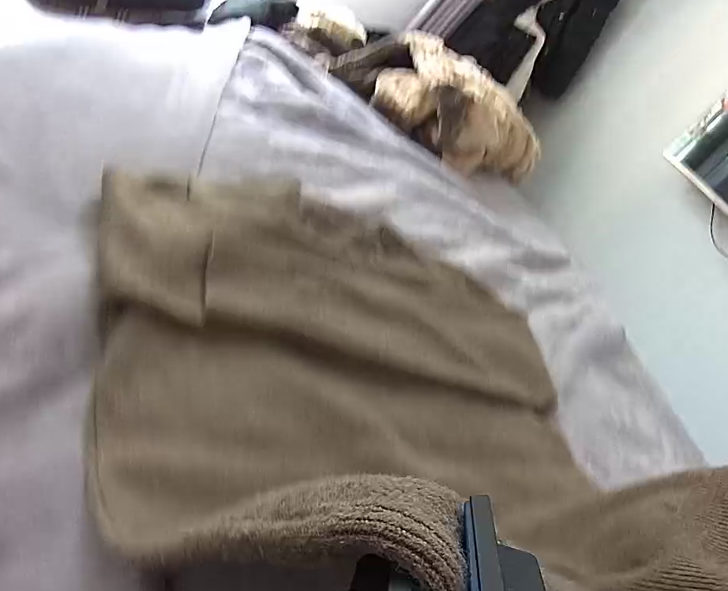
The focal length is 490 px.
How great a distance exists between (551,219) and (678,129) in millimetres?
653

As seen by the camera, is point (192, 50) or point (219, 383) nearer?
point (219, 383)

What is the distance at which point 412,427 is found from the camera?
0.347 m

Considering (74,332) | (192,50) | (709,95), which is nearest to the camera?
(74,332)

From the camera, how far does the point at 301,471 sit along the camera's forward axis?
0.270m

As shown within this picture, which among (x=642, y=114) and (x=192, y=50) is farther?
(x=642, y=114)

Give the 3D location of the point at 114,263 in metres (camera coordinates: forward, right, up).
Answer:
(0.303, -0.171, 0.028)

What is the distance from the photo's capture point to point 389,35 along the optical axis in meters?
1.050

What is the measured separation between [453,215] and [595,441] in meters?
0.377

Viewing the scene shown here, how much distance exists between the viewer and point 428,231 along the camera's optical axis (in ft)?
2.049

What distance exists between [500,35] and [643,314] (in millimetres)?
1234

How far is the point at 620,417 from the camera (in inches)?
20.71

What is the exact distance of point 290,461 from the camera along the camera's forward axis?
0.272 meters

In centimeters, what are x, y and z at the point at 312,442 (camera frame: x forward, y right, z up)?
(29.1, -3.3, -8.9)

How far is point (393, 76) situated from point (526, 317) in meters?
0.596

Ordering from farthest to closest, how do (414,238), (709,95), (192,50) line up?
(709,95) > (192,50) > (414,238)

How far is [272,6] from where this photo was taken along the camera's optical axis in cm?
98.7

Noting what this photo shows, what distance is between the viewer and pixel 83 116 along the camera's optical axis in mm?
410

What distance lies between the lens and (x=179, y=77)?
23.22 inches

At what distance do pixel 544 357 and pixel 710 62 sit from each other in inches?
65.66

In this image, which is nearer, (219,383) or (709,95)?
(219,383)

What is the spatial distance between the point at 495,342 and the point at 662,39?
6.166ft

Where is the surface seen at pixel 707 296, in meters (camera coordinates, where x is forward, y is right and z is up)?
(1.282, 1.082, 0.042)
